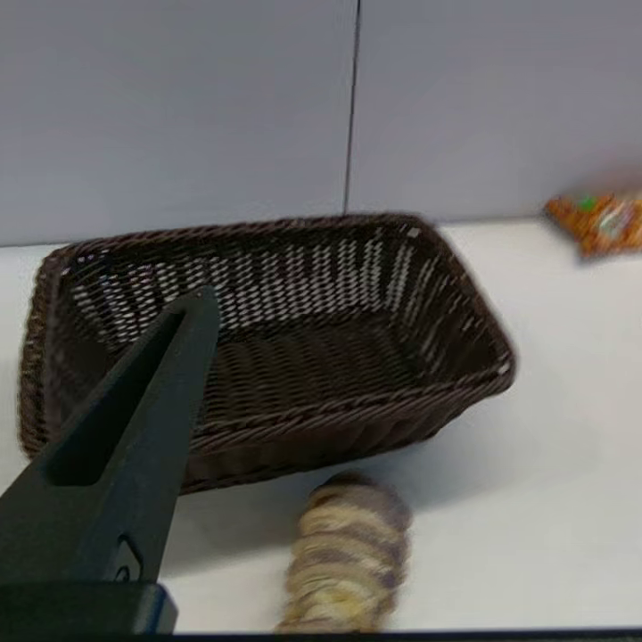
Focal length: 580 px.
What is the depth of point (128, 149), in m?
0.532
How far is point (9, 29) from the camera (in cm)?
44.2
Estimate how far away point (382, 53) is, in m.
0.533
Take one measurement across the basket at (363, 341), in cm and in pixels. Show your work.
True size ≈ 19.1 cm
Opposite edges: (250, 224), (274, 476)
Size in pixels = √((274 − 250)² + (476 − 224)²) = 253 px
